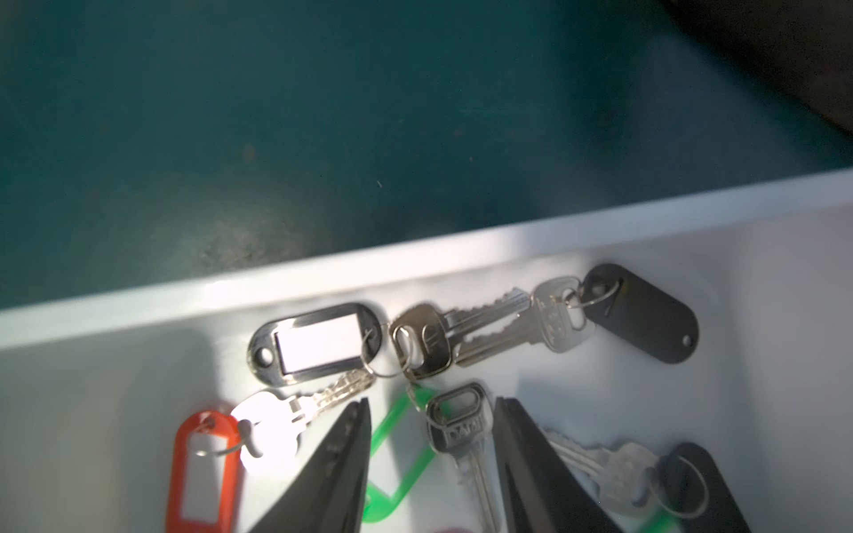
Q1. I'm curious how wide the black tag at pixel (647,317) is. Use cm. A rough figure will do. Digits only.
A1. 2

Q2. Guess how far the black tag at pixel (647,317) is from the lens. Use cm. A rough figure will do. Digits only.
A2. 11

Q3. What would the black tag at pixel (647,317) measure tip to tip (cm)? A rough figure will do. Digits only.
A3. 5

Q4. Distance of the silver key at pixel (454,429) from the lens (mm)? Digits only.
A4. 109

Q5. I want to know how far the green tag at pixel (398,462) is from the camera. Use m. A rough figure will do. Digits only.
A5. 0.11

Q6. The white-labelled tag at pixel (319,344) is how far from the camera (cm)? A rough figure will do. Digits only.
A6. 11

